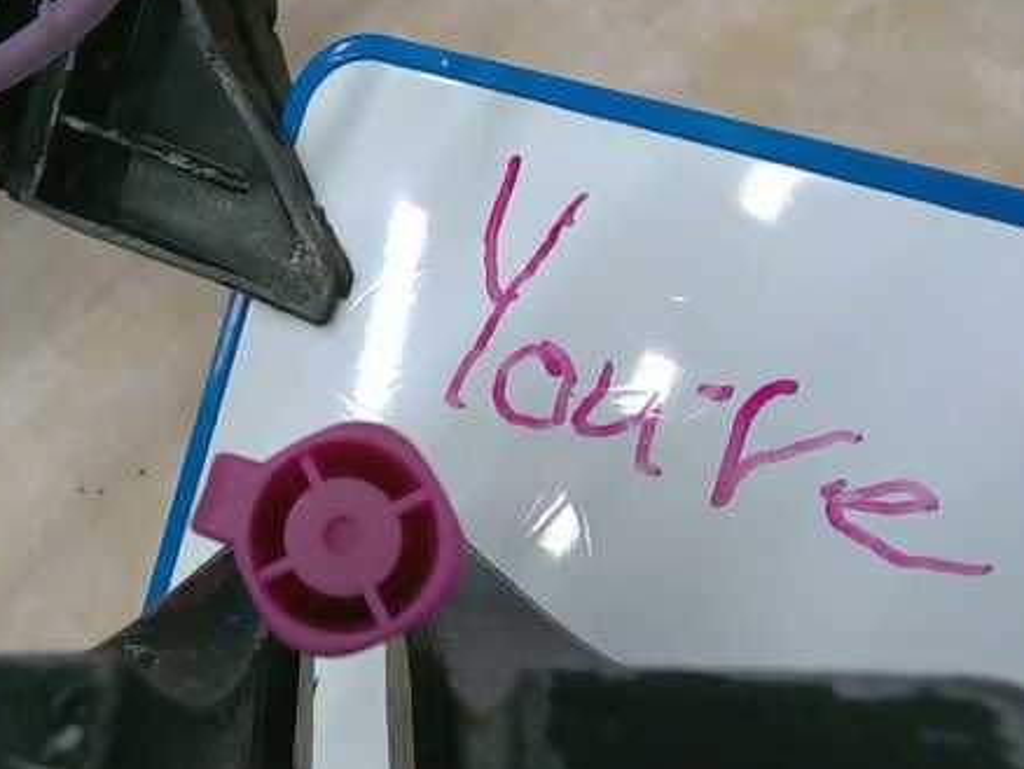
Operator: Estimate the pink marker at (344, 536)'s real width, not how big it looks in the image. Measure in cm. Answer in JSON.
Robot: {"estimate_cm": 1.7}
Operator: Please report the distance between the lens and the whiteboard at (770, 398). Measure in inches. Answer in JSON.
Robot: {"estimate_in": 6.6}
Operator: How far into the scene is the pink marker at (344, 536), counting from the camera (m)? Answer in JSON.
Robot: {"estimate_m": 0.072}
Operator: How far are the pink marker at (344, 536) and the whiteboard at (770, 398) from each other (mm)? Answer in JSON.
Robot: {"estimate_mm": 121}
